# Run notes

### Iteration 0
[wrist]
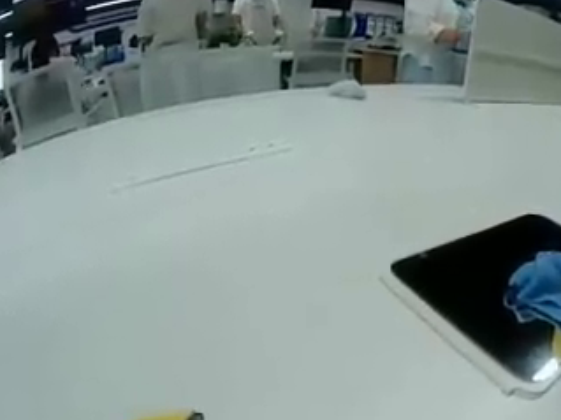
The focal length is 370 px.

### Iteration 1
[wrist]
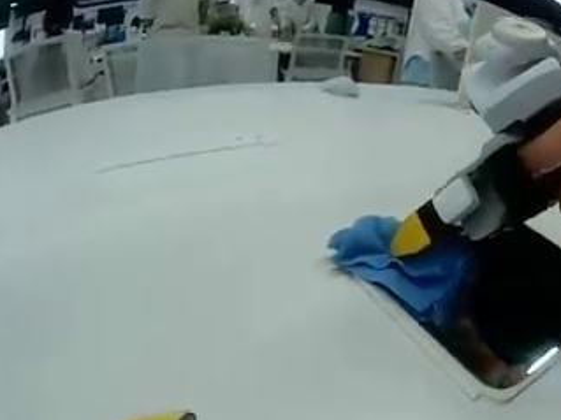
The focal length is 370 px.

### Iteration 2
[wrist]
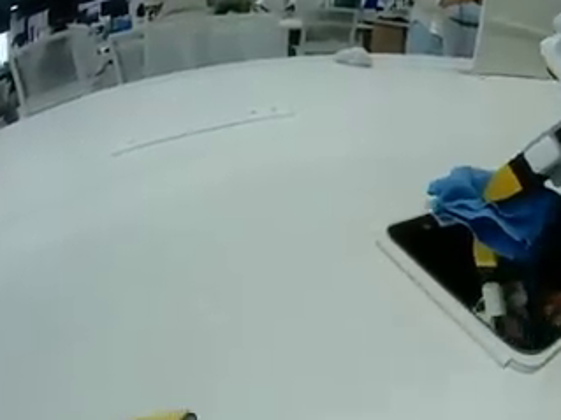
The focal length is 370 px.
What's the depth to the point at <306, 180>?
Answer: ~15.7 inches.
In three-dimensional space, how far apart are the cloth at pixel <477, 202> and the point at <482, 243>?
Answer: ~1.8 inches.
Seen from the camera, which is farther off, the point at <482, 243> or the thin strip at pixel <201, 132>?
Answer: The thin strip at pixel <201, 132>.
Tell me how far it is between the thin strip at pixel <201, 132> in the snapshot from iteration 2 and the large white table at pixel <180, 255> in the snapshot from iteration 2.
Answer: ~12.2 inches.
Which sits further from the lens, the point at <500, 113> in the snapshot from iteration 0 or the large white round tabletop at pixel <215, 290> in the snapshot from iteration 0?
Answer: The point at <500, 113> in the snapshot from iteration 0.
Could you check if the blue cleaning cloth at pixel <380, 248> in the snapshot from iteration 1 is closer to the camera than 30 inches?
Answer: Yes.
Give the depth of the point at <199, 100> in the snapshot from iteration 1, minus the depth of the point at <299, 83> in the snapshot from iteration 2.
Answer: 5.4 inches.
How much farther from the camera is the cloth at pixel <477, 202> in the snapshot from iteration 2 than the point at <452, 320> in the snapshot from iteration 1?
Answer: 2.4 inches.
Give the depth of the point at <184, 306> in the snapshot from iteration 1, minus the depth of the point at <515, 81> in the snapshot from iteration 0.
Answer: -32.1 inches.
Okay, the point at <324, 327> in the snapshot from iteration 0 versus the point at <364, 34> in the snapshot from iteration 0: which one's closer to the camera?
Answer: The point at <324, 327> in the snapshot from iteration 0.
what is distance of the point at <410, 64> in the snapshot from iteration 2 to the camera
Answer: ~43.4 inches.
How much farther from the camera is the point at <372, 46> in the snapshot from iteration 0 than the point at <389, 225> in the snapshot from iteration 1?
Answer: 179.1 inches.
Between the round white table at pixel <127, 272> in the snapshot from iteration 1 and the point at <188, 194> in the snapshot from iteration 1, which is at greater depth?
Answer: The point at <188, 194> in the snapshot from iteration 1.
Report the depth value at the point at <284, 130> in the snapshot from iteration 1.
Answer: ~27.3 inches.
